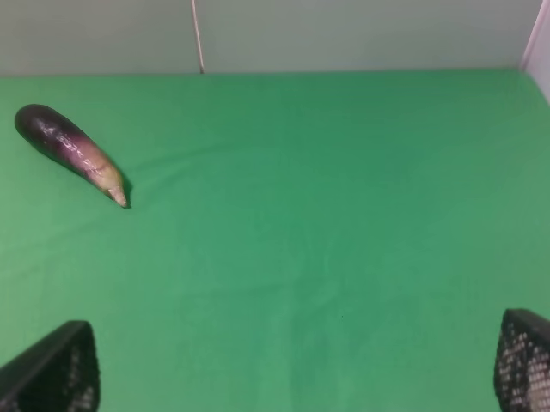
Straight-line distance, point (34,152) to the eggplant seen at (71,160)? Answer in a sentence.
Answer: The real-world distance between point (34,152) and the eggplant seen at (71,160) is approximately 82 mm.
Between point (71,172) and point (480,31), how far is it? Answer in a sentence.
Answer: Point (71,172) lies at a distance from point (480,31) of about 521 mm.
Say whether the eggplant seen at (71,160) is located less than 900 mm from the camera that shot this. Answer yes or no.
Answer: Yes.
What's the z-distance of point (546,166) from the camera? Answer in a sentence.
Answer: The camera is separated from point (546,166) by 543 mm.
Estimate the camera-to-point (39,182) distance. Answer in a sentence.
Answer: The camera sees point (39,182) at a depth of 539 mm.
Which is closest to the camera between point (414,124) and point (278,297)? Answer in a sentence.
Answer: Comparing point (414,124) with point (278,297), the nearer to the camera is point (278,297).
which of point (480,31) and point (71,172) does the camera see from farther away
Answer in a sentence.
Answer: Comparing point (480,31) with point (71,172), the object at greater depth is point (480,31).
